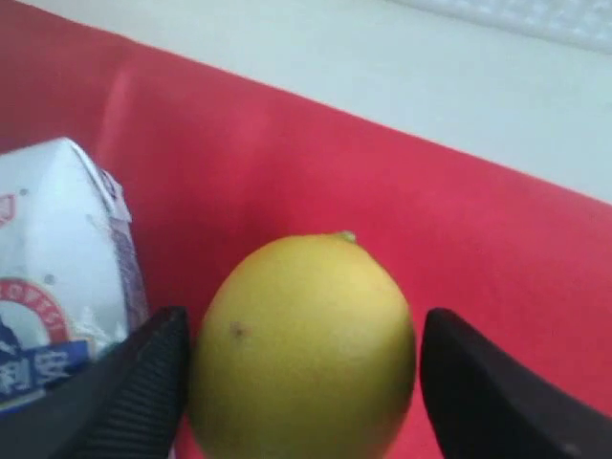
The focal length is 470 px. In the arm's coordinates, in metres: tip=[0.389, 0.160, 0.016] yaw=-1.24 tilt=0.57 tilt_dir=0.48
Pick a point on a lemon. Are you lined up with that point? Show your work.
Lemon: pixel (301, 345)
Going straight down, the gripper lands at: (310, 342)
Error right in the image ≈ -0.001 m
Error up in the image ≈ 0.001 m
Image right, in the arm's axes = (cos(yaw), sin(yaw)) = (cos(-1.24), sin(-1.24)) = (0.325, -0.946)
Image up, in the arm's axes = (-sin(yaw), cos(yaw)) = (0.946, 0.325)
Move = error right * image right + error up * image up = -0.001 * (0.325, -0.946) + 0.001 * (0.946, 0.325) = (0.001, 0.001) m
Target = tip + move = (0.389, 0.160) + (0.001, 0.001) = (0.390, 0.161) m
Distance to move = sqrt(0.001^2 + 0.001^2) = 0.001 m
Lined up (within 0.02 m)? 0.001 < 0.02, so yes
